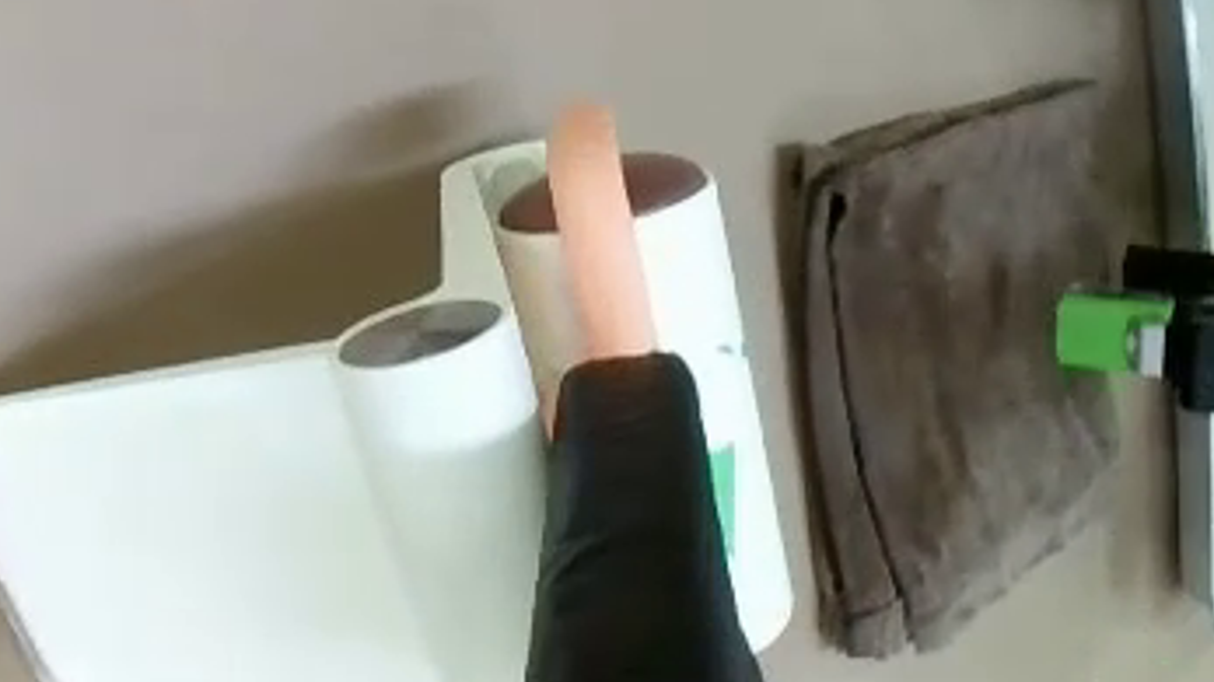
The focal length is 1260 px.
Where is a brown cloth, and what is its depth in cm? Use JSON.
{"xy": [960, 452], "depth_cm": 39.9}
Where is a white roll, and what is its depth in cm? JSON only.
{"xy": [439, 393], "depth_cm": 15.8}
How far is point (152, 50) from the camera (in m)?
0.205
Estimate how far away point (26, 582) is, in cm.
20.1
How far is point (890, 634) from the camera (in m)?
0.385
